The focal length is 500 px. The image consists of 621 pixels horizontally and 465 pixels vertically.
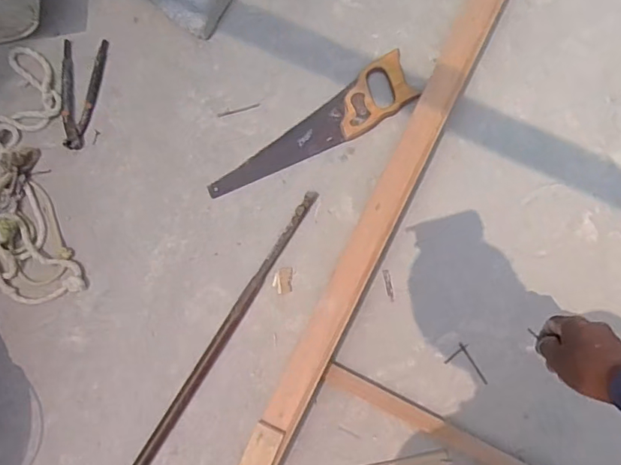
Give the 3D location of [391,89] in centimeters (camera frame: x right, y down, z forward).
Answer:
(13.9, -24.7, 86.8)

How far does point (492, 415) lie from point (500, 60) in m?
0.602

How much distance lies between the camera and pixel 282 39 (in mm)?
897

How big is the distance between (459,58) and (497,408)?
553 millimetres

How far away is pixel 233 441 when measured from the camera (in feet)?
2.670

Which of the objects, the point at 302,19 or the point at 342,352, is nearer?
the point at 342,352

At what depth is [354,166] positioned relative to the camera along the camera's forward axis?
87.3cm

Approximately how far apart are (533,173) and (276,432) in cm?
58.8

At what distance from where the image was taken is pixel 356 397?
814 millimetres

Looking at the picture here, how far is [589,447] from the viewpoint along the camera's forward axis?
0.801 metres

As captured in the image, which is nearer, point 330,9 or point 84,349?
point 84,349

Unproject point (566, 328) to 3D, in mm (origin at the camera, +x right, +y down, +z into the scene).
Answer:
(285, 107, 574)

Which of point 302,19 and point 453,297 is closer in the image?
point 453,297

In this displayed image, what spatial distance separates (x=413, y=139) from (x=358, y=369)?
376 mm

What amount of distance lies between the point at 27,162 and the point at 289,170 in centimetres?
46.0

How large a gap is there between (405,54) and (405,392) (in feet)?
1.885

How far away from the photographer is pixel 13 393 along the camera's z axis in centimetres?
81.1

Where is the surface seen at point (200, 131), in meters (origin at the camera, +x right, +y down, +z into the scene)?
(-0.197, -0.180, 0.877)

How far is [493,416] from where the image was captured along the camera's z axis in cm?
80.8

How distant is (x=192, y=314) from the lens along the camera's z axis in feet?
2.775

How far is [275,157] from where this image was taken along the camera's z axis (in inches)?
34.36
